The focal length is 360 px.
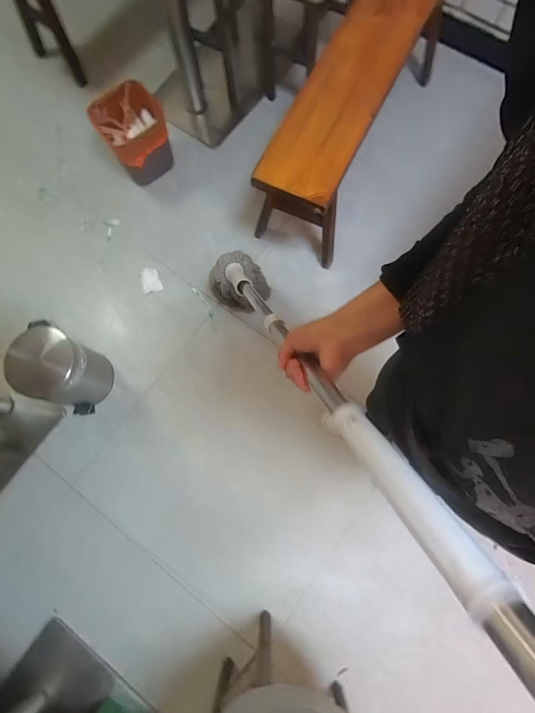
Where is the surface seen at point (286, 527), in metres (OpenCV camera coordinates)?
(0.059, 0.566, 1.185)

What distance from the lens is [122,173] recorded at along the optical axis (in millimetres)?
1497

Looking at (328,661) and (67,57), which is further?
(67,57)

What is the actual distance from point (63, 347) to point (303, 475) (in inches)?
34.26

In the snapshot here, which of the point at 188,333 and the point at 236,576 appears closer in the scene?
the point at 236,576

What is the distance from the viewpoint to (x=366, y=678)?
1.023m

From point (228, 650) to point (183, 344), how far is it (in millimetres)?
996

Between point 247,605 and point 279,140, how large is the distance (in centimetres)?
142.2

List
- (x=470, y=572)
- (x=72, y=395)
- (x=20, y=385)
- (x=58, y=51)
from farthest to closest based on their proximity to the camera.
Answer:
(x=58, y=51)
(x=72, y=395)
(x=20, y=385)
(x=470, y=572)

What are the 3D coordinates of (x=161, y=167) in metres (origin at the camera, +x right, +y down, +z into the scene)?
(-0.436, -0.767, 1.501)

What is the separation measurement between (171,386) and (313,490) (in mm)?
603

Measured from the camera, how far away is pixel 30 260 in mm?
1352

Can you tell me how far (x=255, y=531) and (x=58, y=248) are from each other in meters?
1.265

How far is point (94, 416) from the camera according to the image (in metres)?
1.249

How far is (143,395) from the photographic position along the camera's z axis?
128.1 centimetres

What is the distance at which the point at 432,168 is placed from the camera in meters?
1.721

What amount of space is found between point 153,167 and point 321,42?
96.4 cm

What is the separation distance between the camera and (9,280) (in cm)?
129.1

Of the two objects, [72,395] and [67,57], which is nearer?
[72,395]

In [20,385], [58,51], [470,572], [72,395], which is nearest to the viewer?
[470,572]

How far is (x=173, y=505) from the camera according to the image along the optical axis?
3.850 ft

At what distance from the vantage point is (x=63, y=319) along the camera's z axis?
1335mm

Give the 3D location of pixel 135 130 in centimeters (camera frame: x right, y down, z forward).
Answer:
(-51.4, -86.8, 142.0)
